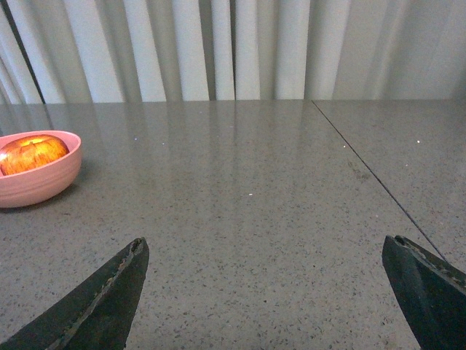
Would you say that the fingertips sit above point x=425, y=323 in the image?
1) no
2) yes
2
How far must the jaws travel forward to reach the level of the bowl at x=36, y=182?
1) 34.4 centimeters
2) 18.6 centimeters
2
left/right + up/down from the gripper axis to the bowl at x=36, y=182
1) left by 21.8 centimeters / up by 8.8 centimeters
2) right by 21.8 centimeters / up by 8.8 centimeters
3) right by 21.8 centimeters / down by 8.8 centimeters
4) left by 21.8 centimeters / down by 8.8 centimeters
4
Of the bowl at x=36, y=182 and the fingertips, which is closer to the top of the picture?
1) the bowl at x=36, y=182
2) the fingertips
1
